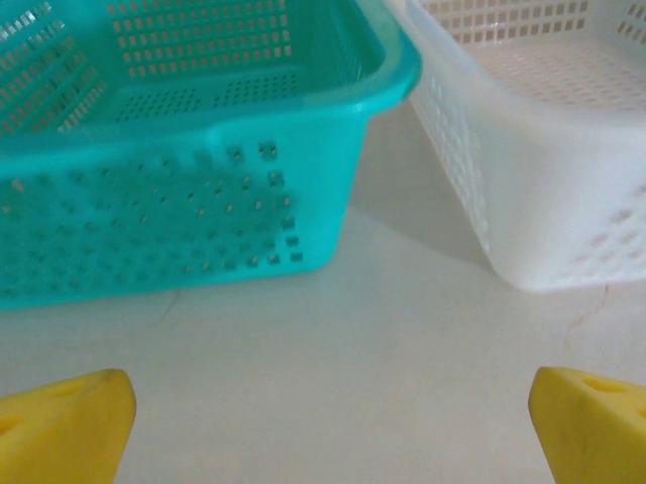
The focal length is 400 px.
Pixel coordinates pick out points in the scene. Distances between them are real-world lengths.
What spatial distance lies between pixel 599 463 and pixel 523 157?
7.1cm

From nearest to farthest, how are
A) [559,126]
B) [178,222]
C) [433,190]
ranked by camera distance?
[559,126]
[178,222]
[433,190]

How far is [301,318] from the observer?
184 mm

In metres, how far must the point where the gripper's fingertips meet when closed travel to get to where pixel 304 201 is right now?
0.068

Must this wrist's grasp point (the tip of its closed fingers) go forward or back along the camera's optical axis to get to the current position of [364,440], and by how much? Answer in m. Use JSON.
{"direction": "forward", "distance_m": 0.049}

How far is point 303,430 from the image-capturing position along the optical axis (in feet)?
0.483

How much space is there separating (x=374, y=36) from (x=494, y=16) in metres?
0.287

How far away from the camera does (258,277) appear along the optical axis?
7.98 inches

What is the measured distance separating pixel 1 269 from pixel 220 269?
83 mm

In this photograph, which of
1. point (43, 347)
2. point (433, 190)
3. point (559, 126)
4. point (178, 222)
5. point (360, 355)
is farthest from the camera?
point (433, 190)

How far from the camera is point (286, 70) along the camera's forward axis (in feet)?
1.273

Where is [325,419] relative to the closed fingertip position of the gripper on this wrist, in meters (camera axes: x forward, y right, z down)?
(0.056, -0.001, 0.032)

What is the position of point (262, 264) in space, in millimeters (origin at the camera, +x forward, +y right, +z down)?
(178, -27, 10)

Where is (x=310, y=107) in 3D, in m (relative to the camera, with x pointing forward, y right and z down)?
(0.104, -0.003, -0.035)

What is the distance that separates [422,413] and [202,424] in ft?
0.276

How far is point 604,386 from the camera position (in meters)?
0.079

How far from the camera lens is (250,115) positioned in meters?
0.103

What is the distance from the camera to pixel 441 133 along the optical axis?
21.1 centimetres

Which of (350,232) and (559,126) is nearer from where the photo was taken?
(559,126)

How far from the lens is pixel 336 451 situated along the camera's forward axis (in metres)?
0.140

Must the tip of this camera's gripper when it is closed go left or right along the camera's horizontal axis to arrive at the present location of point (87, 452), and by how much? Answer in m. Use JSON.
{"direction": "left", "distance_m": 0.049}

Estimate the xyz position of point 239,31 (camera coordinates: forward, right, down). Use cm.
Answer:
(37.7, -8.0, -20.1)

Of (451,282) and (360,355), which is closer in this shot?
(360,355)

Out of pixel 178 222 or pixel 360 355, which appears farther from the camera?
pixel 360 355

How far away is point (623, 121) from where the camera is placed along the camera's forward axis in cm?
8.4

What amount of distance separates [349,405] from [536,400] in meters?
0.076

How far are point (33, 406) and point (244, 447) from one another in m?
0.087
